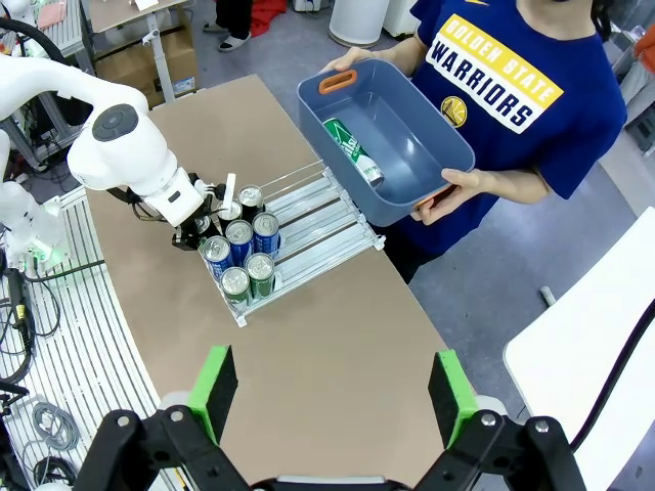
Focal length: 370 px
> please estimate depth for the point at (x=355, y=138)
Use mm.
684
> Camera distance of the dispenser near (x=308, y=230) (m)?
0.85
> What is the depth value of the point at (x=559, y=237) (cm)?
207
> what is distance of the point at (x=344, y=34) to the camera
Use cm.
233
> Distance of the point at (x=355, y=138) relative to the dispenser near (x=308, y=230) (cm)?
26
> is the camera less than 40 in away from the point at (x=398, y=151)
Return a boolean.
True
